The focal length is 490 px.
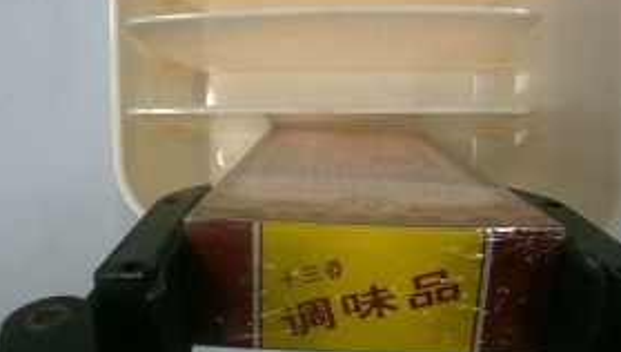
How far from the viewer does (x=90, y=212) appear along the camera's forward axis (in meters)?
0.217

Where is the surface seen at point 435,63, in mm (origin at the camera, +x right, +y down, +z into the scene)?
(47, -43, 187)

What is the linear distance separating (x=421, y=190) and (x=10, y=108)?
0.203 meters

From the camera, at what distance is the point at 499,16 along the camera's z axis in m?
0.140

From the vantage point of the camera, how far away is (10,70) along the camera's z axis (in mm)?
217

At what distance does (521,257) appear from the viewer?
0.076 m

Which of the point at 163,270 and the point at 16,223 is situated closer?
the point at 163,270

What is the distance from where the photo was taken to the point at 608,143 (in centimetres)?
11.7

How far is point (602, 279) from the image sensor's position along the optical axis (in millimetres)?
68

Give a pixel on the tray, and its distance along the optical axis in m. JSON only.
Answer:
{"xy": [145, 101], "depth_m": 0.171}

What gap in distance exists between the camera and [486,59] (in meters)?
0.179

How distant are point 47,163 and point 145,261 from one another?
17.7cm

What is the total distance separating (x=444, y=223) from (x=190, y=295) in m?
0.043

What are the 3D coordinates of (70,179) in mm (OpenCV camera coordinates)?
(-108, 2, 217)

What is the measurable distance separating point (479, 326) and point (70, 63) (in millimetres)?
206

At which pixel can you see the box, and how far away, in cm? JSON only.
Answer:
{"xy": [370, 290], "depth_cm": 7.6}

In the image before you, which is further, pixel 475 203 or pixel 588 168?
pixel 588 168

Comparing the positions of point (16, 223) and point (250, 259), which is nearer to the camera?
point (250, 259)

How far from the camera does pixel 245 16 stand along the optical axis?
0.471 ft
